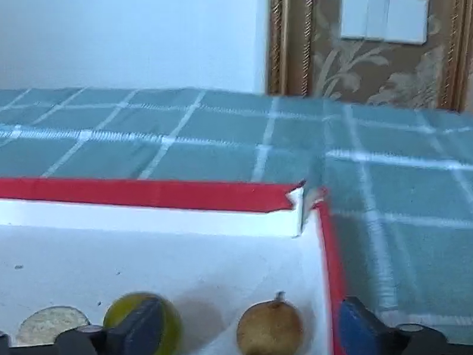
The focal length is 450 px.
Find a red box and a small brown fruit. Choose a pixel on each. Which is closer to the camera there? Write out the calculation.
Red box: pixel (89, 191), depth ≈ 26.8 cm
Small brown fruit: pixel (269, 334), depth ≈ 18.0 cm
Depths: 18.0 < 26.8
Closer to the camera: small brown fruit
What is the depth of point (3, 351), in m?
0.077
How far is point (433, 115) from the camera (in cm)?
52.0
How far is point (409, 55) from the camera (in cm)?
76.8
